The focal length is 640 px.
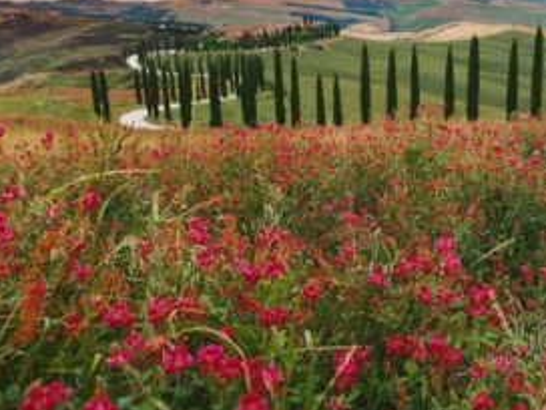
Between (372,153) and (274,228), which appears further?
(372,153)

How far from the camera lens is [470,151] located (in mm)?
5680

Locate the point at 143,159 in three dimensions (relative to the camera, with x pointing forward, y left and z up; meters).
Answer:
(6.67, 1.21, 0.46)

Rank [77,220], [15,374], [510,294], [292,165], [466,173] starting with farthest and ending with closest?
[292,165]
[466,173]
[510,294]
[77,220]
[15,374]

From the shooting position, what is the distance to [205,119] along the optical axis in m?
66.6

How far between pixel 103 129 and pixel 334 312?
12.9 ft

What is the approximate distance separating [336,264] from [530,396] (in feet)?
4.84

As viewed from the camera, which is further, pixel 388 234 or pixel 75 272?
pixel 388 234

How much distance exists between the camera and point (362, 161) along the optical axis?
613 centimetres

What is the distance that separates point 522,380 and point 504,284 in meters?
1.64

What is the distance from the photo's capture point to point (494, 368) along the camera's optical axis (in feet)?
8.32

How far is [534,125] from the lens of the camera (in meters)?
8.88

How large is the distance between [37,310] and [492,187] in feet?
12.7

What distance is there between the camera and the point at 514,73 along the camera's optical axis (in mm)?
49232

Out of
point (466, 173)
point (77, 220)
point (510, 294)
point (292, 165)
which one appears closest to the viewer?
point (77, 220)

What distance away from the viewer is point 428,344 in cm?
248

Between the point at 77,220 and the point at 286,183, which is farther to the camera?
the point at 286,183

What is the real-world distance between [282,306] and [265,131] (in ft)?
16.2

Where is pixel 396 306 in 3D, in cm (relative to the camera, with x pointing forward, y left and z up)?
(293, -57, -47)

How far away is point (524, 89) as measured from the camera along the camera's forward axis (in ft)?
242

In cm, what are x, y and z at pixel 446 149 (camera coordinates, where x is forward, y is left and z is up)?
(595, -167, 52)

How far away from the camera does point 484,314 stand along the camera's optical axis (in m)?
2.80

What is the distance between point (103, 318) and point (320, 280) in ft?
2.97
